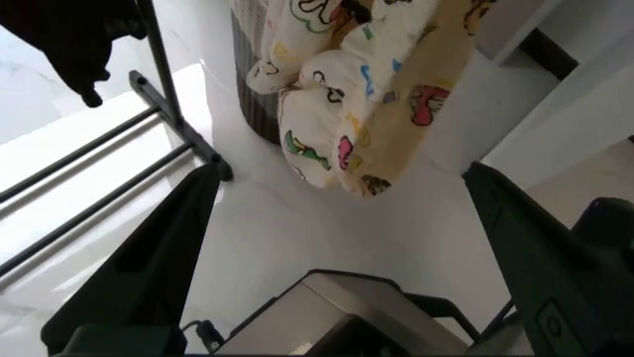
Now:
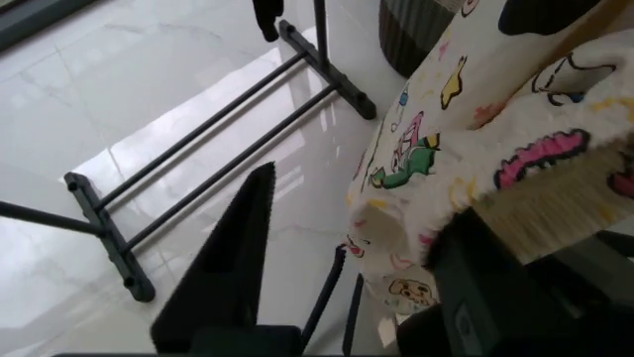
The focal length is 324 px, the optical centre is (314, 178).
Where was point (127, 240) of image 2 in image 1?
out of view
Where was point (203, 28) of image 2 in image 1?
[31, 67]
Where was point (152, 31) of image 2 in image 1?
out of view
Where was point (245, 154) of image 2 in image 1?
[72, 221]
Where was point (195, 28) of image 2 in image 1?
[19, 66]
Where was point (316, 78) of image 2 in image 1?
[171, 135]
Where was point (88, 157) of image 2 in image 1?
out of view
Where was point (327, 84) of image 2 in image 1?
[182, 142]
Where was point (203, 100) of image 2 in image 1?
[21, 154]
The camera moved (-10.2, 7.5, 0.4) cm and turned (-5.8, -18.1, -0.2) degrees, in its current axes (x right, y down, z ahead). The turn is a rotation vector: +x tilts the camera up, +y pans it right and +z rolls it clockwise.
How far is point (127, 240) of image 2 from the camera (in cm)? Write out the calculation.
Same point in image 1: out of view, so can't triangulate
Depth ≈ 76.7 cm
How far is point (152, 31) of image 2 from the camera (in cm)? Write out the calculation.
Same point in image 1: out of view, so can't triangulate
Depth ≈ 96.1 cm
